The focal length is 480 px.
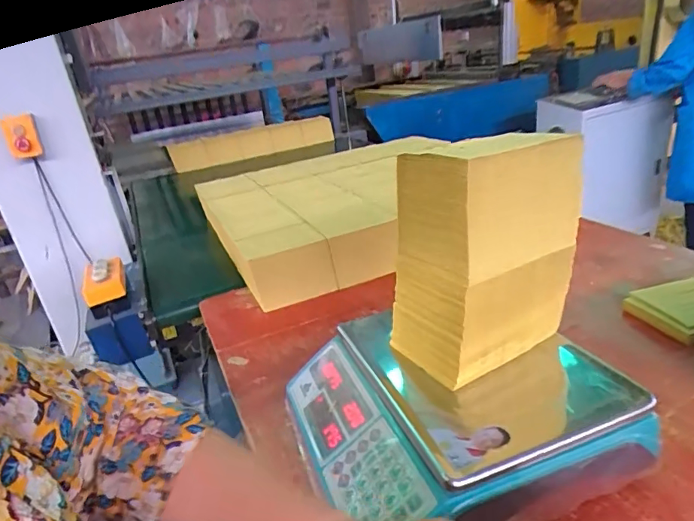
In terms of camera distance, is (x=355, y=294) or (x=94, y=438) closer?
(x=94, y=438)

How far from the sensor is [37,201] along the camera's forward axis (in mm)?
1358

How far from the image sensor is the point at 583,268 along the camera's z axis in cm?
95.1

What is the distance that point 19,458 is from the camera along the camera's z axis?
23.1 cm

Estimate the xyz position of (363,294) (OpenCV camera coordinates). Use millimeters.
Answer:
(32, 66, 930)

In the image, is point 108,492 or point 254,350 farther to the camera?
point 254,350

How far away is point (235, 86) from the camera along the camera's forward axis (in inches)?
81.38

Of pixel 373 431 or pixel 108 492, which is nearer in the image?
pixel 108 492

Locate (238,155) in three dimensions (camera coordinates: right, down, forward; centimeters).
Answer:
(-44.8, -43.2, 197.5)

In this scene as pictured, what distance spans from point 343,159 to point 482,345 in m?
1.080

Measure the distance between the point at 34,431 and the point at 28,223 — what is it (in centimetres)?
135.3

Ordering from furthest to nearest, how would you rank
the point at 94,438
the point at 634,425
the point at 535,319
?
the point at 535,319 > the point at 634,425 > the point at 94,438

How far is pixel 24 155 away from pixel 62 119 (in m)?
0.141

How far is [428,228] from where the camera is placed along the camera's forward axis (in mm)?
496

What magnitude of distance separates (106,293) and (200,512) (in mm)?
711

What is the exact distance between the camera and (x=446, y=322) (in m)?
0.502

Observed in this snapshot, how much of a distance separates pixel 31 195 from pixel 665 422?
153.9 cm

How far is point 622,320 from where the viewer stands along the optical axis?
0.766 metres

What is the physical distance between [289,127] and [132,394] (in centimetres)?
179.9

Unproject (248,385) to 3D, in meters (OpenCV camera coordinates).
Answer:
(-0.146, 0.186, 0.712)

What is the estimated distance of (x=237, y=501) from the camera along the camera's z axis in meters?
0.309

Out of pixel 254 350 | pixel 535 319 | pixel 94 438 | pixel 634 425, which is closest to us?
pixel 94 438

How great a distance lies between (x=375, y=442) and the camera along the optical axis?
0.496 metres
